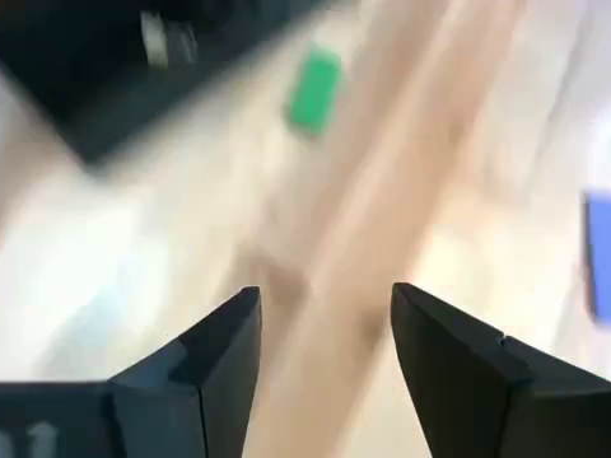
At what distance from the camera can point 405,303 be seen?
0.307ft

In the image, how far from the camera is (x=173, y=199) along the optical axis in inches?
7.52

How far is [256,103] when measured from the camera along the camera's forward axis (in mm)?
212

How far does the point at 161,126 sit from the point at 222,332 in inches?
5.78

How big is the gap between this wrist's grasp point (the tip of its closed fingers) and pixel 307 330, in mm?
88

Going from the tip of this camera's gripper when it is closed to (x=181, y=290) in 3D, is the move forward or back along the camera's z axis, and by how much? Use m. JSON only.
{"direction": "forward", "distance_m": 0.073}

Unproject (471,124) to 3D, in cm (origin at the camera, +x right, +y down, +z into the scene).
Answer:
(9.7, -6.1, 24.4)

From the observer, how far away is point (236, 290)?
0.19 meters

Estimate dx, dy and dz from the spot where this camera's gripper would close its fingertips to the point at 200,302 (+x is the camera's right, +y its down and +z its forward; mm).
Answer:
(-54, 13, 74)

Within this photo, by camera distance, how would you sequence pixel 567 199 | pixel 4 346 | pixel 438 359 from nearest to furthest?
pixel 438 359
pixel 4 346
pixel 567 199

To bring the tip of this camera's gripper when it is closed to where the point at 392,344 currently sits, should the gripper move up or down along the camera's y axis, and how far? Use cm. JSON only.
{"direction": "down", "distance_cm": 3.6}

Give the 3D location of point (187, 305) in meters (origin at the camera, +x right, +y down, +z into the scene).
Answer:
(-0.053, 0.034, 0.182)

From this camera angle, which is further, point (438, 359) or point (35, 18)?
point (35, 18)

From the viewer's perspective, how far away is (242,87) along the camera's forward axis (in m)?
0.21

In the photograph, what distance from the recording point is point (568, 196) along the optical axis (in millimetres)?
250

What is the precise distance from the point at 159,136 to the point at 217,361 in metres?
0.16

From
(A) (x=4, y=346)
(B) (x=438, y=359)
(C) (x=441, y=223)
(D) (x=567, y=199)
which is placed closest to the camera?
(B) (x=438, y=359)

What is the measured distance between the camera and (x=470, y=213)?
0.23 m

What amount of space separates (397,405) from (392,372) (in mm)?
15

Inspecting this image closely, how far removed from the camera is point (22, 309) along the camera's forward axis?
165 millimetres

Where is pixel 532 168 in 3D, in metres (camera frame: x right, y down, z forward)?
(0.135, -0.036, 0.248)

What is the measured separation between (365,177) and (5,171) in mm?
169

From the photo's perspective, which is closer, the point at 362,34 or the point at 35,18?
the point at 35,18

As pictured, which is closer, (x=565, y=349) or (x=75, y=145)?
(x=75, y=145)

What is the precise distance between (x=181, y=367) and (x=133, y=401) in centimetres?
2.6

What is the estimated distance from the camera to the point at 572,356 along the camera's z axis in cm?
22.6

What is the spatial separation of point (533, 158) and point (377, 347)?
151 millimetres
